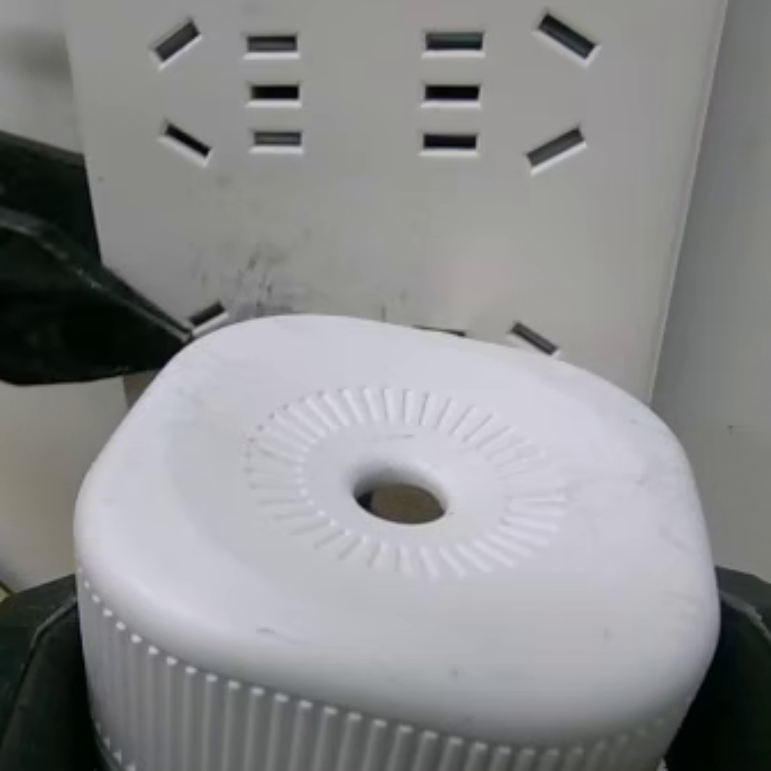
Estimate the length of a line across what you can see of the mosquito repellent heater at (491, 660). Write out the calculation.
Actual size: about 5.3 cm
Edges: (92, 709), (714, 634)
Size in pixels = sqrt((714 - 92)^2 + (709 - 634)^2) = 627 px
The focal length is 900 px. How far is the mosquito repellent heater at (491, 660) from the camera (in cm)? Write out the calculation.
Distance from the camera = focal length * actual size / size in pixels = 900 * 5.3 / 627 = 7.6 cm
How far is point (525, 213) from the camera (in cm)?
12.4
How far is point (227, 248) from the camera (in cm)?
13.8
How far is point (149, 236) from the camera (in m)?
0.142
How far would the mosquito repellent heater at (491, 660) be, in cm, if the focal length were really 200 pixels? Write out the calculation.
Distance from the camera = focal length * actual size / size in pixels = 200 * 5.3 / 627 = 1.7 cm
